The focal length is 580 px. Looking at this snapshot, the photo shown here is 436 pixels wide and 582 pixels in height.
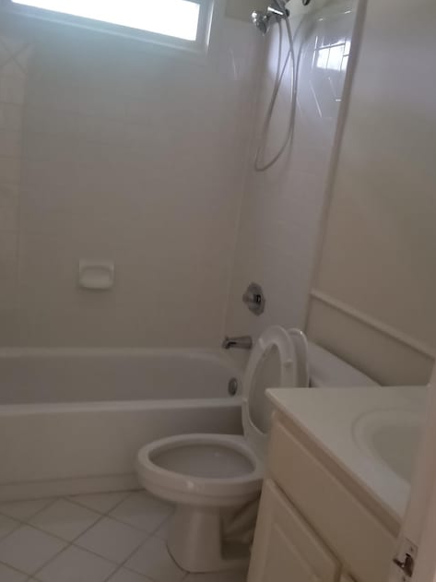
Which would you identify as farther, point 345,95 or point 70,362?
point 70,362

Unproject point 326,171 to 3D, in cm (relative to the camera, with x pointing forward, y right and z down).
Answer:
(237, 44, -48)

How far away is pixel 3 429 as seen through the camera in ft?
7.26

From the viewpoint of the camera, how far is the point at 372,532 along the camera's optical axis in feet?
3.75

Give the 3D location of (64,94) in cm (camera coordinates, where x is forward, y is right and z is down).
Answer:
(273, -71, -91)

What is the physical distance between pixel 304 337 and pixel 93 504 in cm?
111

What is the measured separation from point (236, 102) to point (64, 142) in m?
0.90

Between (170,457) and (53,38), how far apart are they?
191 cm

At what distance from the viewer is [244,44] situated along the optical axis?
2973mm

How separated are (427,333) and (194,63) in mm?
1825

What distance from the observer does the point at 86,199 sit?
2875 mm

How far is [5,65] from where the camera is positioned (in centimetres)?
261

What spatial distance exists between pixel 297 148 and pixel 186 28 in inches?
34.1

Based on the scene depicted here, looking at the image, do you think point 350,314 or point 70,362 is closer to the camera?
point 350,314

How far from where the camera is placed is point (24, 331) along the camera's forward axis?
9.61 feet

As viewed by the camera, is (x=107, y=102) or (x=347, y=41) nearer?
(x=347, y=41)

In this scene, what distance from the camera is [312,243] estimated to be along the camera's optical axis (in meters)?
2.46

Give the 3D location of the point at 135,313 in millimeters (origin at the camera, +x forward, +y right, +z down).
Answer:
(3114, -442, 118)

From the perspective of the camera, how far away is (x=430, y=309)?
72.1 inches

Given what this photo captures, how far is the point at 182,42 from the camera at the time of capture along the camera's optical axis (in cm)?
288

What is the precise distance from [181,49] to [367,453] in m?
2.26
